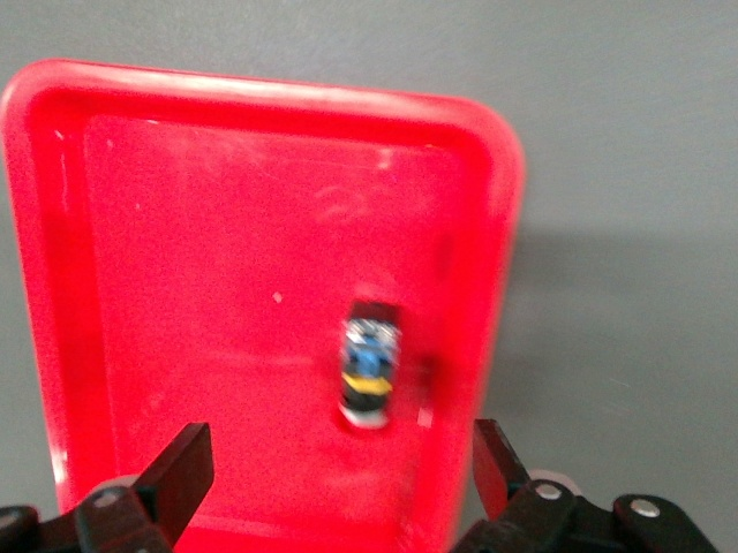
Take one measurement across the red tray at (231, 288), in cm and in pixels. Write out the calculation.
Actual size: about 26.4 cm
Edge pixels: (27, 296), (489, 341)
Apparent size = sqrt((489 - 27)^2 + (341 - 296)^2) = 464 px
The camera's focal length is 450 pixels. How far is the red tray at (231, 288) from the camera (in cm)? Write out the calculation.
Distance from the camera = focal length * actual size / apparent size = 450 * 26.4 / 464 = 25.6 cm
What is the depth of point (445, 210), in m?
0.250
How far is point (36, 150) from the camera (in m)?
0.234
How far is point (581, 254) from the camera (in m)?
0.254
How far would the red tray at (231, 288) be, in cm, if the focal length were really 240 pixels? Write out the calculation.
Distance from the camera = focal length * actual size / apparent size = 240 * 26.4 / 464 = 13.7 cm
